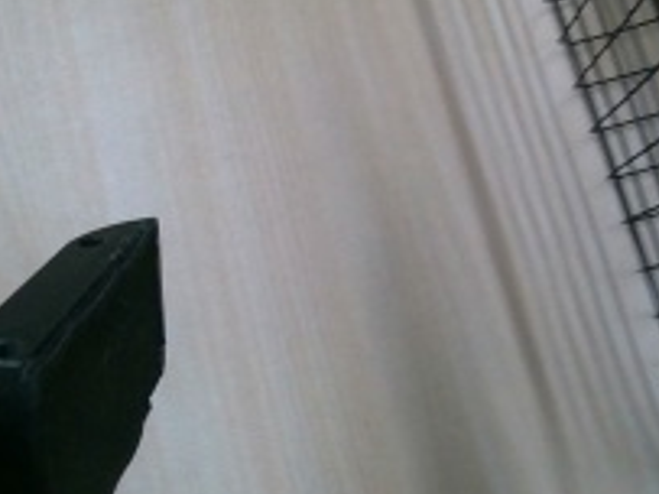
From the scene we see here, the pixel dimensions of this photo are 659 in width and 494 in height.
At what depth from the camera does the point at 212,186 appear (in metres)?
0.199

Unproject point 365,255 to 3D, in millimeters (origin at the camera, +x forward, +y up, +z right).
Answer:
(194, -2, 10)

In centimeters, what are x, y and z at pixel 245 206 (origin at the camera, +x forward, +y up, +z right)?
(19.8, 1.2, -2.3)

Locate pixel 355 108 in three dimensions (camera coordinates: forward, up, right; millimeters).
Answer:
(199, 39, 8)

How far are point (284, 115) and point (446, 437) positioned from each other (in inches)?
3.88

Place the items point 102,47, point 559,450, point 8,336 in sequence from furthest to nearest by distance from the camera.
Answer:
point 102,47 > point 559,450 > point 8,336

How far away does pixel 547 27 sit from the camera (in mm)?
198

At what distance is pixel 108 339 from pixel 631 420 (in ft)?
0.497

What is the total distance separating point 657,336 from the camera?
0.187 metres

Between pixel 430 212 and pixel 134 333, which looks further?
pixel 430 212

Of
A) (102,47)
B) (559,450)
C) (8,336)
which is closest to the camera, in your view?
(8,336)

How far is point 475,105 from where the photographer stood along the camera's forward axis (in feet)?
0.646

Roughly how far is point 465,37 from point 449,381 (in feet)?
0.318

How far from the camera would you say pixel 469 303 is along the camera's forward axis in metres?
0.191

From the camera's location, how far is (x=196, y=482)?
0.625 ft

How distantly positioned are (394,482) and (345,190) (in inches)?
3.10

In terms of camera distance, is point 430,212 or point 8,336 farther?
point 430,212

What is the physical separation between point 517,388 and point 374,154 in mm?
74

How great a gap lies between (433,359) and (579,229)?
53mm

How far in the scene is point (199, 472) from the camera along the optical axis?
19.1 cm

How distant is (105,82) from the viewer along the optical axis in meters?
0.205

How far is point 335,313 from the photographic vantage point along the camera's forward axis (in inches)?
7.60
